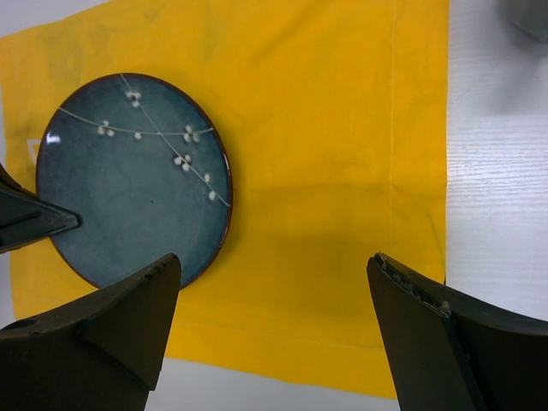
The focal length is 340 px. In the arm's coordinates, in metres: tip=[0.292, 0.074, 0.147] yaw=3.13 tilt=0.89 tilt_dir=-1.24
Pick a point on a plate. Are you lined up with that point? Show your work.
Plate: at (137, 175)
Where the gripper would land if it went straight down: (336, 233)
Error right in the picture: about -0.198 m
Error up in the picture: about 0.052 m
Picture right, in the arm's axes = (cos(yaw), sin(yaw)) = (cos(3.13), sin(3.13)) = (-1.000, 0.012)
Picture up, in the arm's axes = (-sin(yaw), cos(yaw)) = (-0.012, -1.000)
Move = error right * picture right + error up * picture up = -0.198 * (-1.000, 0.012) + 0.052 * (-0.012, -1.000) = (0.197, -0.054) m
New position = tip + move = (0.292, 0.074) + (0.197, -0.054) = (0.489, 0.020) m
Distance to move = sqrt(0.197^2 + (-0.054)^2) = 0.204 m
Lined up (within 0.02 m)? 0.204 >= 0.02, so no
